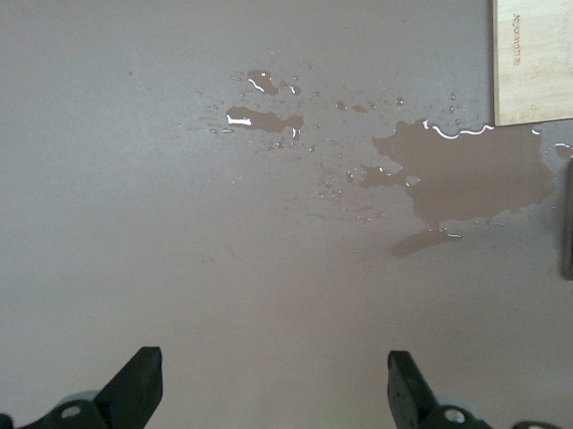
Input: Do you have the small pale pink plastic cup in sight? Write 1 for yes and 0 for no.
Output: 0
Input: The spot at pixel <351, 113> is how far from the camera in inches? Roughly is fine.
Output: 23 in
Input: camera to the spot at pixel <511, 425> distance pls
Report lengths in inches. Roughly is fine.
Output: 26 in
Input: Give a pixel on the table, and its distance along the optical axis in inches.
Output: <274, 371>, 26 in
